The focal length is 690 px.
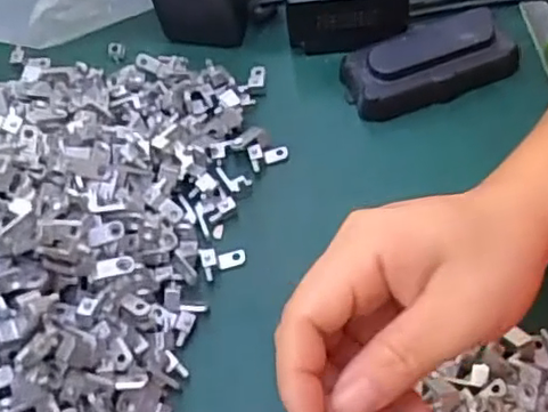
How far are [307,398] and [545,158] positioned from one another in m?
0.144

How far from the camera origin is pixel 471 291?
233mm

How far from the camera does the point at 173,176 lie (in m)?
0.388

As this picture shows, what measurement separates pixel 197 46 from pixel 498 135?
208 mm

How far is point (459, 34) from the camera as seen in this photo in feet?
1.348

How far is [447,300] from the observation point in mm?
233

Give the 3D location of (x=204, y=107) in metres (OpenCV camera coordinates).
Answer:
(-0.043, -0.062, 0.435)

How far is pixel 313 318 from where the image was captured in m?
0.238

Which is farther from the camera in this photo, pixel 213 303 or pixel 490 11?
pixel 490 11

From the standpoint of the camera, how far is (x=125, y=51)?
0.465 meters

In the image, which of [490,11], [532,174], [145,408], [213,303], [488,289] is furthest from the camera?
[490,11]

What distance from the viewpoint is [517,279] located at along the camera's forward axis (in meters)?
0.239

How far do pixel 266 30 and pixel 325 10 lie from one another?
0.060 meters

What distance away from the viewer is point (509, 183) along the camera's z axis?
0.272m

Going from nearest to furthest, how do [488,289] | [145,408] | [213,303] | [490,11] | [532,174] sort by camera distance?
[488,289]
[532,174]
[145,408]
[213,303]
[490,11]

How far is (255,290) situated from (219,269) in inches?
0.91

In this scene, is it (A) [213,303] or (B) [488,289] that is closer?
(B) [488,289]

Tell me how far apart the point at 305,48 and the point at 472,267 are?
0.253m

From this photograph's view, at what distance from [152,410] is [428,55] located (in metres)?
0.251

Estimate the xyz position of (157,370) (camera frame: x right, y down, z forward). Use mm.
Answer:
(-56, 80, 345)

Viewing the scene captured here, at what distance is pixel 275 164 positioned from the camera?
41.2 centimetres

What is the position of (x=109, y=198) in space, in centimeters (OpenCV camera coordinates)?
(-8.7, -0.5, 37.5)

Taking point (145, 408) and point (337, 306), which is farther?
point (145, 408)
